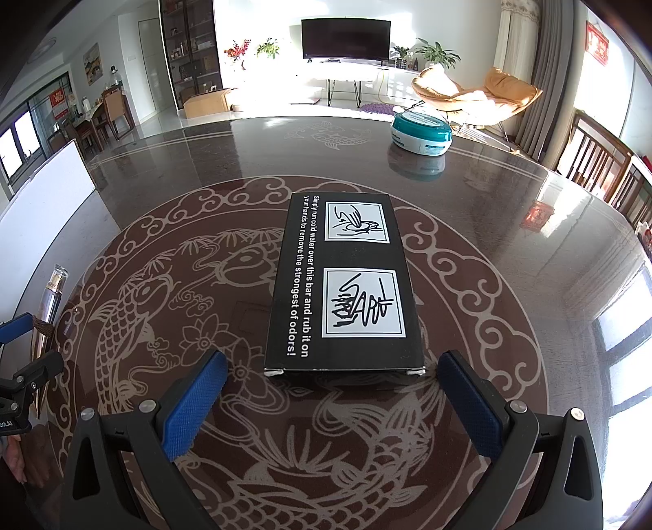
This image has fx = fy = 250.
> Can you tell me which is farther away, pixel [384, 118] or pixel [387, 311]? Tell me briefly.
Pixel [384, 118] is farther.
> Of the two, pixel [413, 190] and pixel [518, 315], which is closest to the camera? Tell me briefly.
Closer: pixel [518, 315]
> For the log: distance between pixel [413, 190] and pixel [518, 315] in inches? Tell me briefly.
About 5.3 inches.
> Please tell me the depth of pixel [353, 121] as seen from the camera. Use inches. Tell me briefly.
It's roughly 12.2 inches from the lens.
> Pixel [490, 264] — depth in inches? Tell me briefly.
6.0 inches, roughly.
